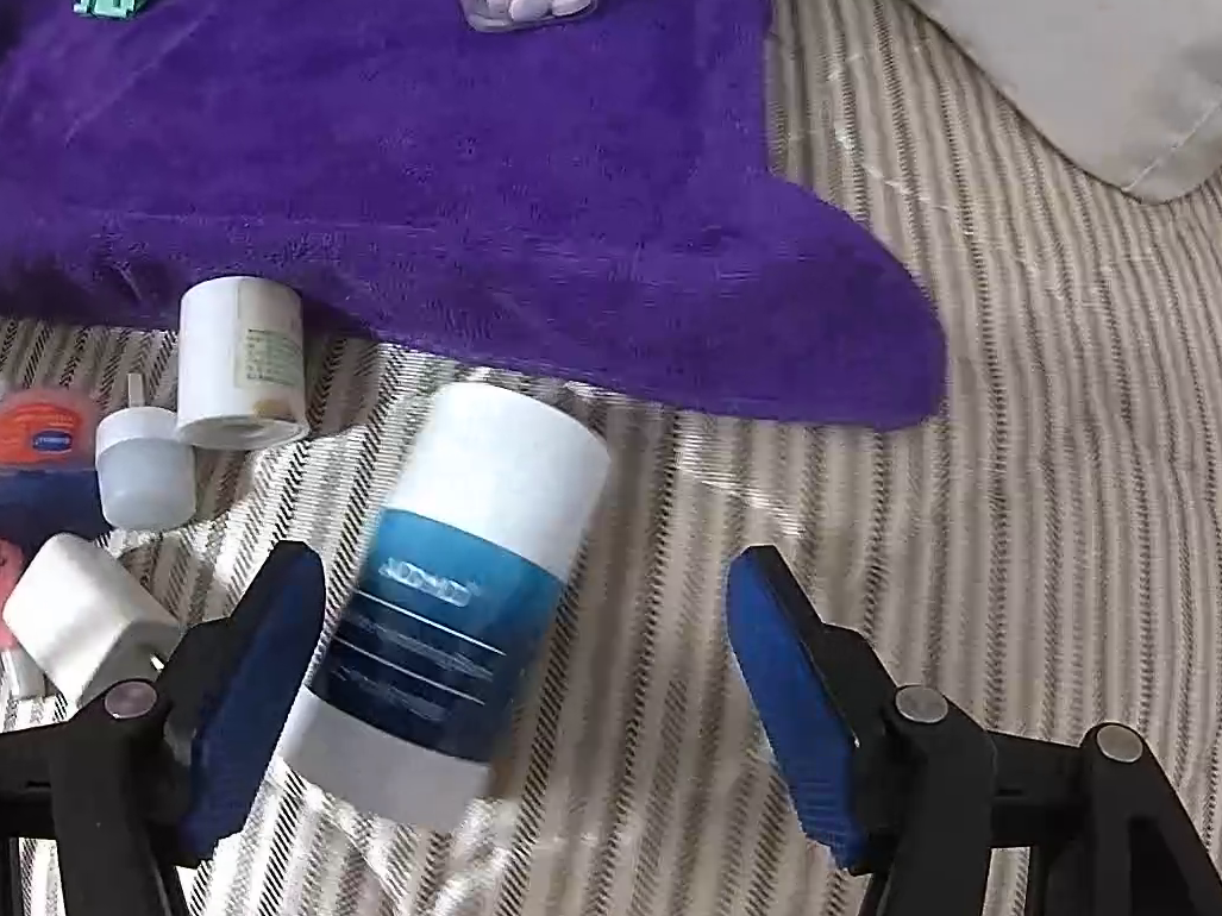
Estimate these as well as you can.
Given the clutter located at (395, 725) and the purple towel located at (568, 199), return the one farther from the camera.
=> purple towel
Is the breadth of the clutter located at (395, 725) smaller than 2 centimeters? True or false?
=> False.
